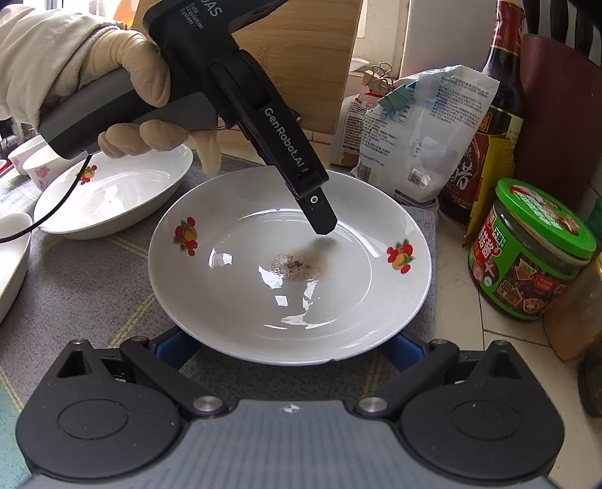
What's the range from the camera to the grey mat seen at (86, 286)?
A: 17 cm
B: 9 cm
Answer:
A: 17 cm
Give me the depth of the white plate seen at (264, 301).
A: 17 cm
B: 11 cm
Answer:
A: 17 cm
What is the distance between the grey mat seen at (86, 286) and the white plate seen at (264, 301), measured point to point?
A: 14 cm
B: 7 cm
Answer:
A: 14 cm
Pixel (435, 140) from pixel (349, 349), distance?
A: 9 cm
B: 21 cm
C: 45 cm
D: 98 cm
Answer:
B: 21 cm
